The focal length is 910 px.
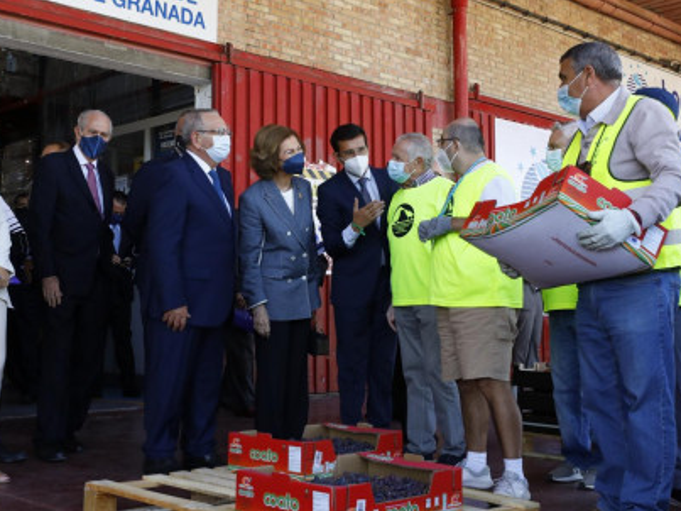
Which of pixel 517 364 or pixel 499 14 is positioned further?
pixel 499 14

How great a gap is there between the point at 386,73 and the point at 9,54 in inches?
191

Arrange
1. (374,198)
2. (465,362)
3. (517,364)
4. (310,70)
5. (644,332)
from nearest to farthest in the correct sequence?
(644,332) → (465,362) → (374,198) → (517,364) → (310,70)

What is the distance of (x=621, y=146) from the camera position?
11.3 feet

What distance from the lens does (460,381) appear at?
14.6ft

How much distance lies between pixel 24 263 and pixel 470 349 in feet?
9.41

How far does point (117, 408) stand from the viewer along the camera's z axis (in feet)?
24.5

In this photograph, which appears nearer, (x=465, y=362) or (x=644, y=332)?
(x=644, y=332)

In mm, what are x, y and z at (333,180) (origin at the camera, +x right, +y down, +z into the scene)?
(-42, -457, 5543)

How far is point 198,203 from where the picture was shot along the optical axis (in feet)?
15.2

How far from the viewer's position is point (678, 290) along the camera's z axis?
3.48 metres

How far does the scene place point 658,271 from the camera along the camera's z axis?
3.36m

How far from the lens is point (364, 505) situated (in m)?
3.00

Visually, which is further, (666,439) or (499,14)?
(499,14)

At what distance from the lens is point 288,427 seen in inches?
192

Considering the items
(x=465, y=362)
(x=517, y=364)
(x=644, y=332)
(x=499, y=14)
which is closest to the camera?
(x=644, y=332)

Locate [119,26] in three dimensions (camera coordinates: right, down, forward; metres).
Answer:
(-1.83, -1.90, 7.39)

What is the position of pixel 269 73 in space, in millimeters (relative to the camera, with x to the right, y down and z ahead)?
(-677, -1736, 8642)

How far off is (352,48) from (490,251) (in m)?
6.44

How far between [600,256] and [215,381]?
7.74ft

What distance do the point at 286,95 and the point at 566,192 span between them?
605 cm

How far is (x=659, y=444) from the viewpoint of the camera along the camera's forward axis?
335cm

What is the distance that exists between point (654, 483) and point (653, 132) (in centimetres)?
124
